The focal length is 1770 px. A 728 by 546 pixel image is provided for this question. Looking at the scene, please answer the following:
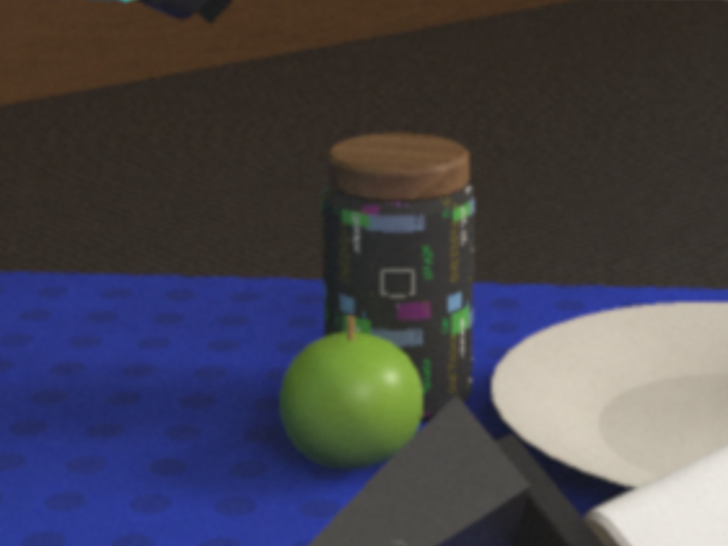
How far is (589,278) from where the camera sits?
279.3 centimetres

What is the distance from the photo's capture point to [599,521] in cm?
31.3

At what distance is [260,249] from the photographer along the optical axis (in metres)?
2.938

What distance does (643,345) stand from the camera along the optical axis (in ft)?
2.848
